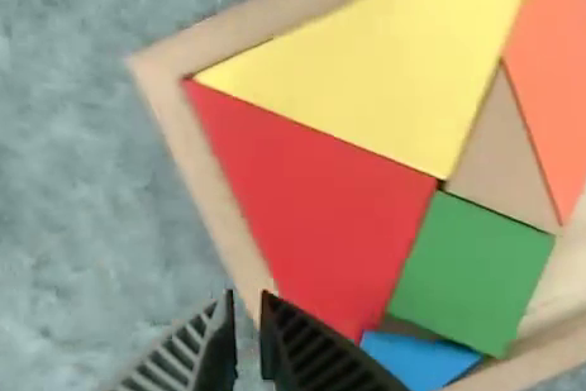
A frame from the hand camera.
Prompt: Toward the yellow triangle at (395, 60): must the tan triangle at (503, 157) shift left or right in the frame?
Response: left

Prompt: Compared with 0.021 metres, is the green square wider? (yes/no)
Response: Yes

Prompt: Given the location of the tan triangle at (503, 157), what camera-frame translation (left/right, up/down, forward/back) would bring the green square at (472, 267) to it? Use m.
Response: right by 0.006, up by 0.028, back by 0.003

